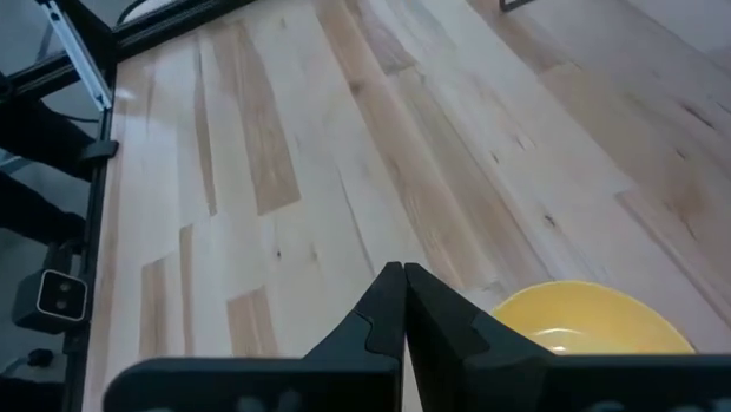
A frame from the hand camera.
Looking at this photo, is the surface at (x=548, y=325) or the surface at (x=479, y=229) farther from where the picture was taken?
the surface at (x=479, y=229)
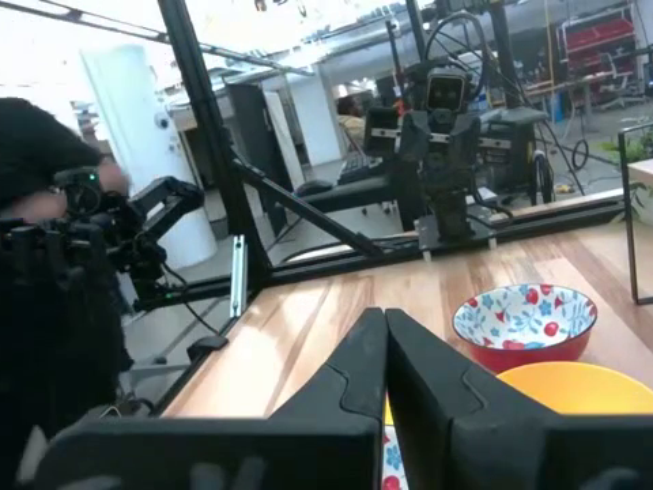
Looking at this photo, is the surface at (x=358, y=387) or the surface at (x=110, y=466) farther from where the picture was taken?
the surface at (x=358, y=387)
